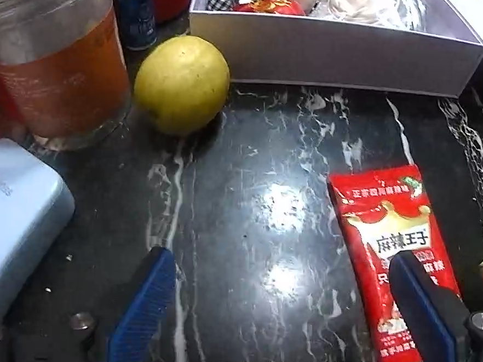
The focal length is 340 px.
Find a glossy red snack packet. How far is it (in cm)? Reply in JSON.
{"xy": [385, 212], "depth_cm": 18.0}
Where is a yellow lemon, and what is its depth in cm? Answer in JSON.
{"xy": [181, 84], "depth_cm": 16.9}
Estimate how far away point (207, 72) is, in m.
0.18
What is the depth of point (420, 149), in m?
0.22
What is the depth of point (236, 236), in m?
0.17
